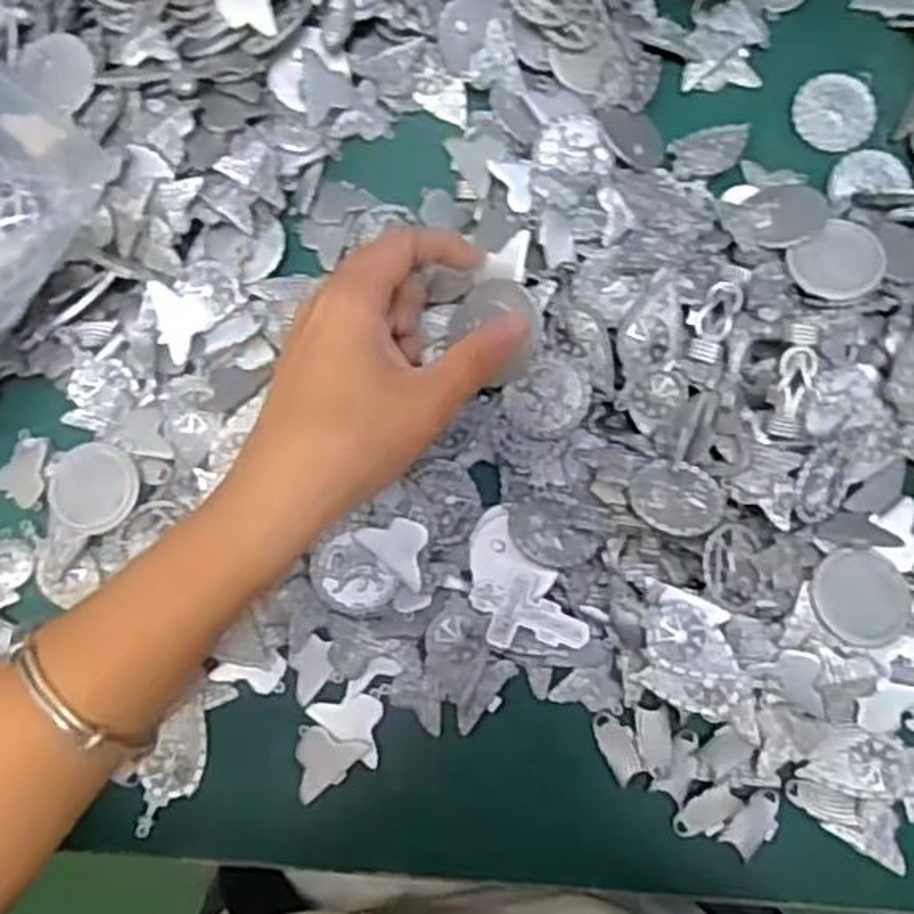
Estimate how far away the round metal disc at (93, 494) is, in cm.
39.6
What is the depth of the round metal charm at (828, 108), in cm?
43.5
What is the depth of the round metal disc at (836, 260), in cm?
39.2
